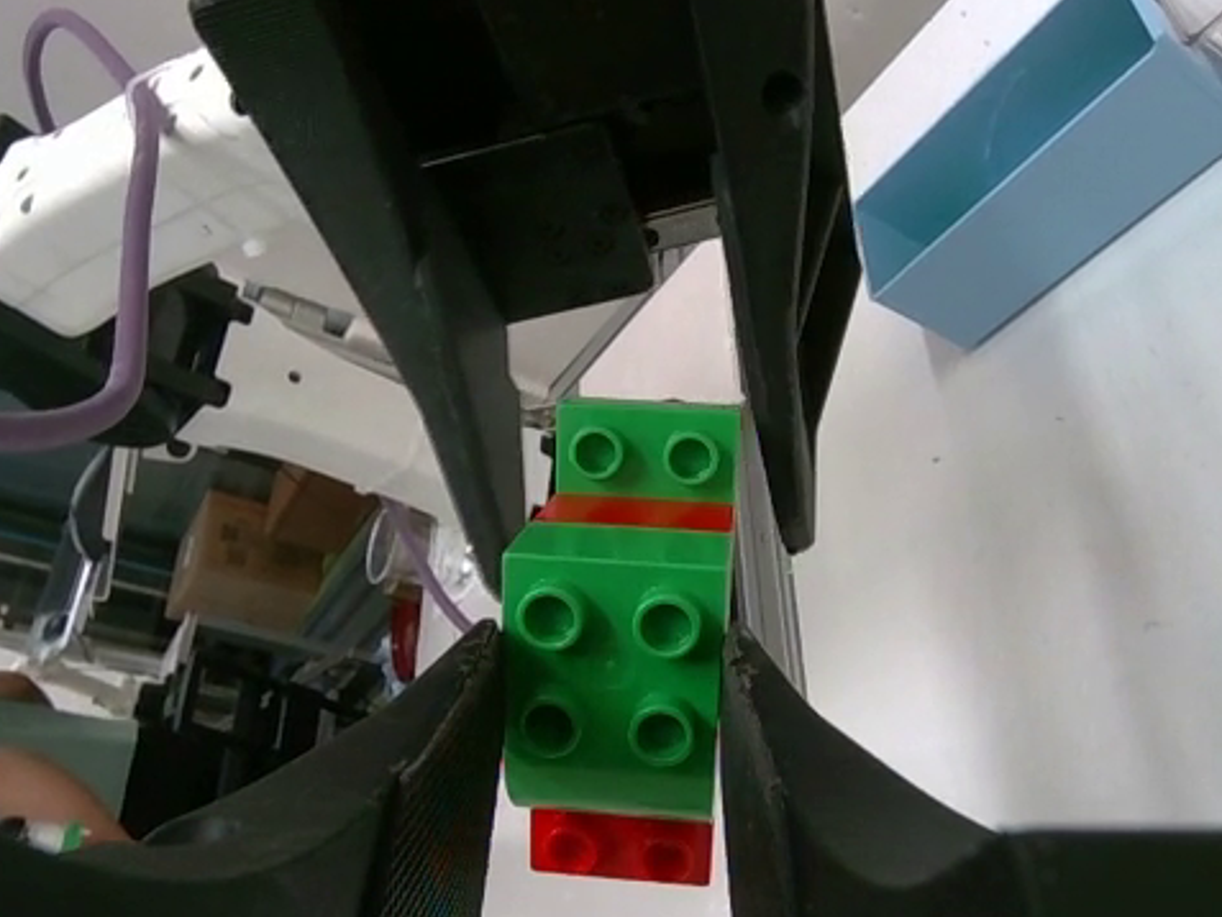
**Question:** The blue box width? A rough figure will do. Tell me briefly.
**Answer:** Probably around 10 cm.

**Question:** Tell me the distance between the camera and the blue box. A rough figure will do. Tell me briefly.
**Answer:** Around 41 cm.

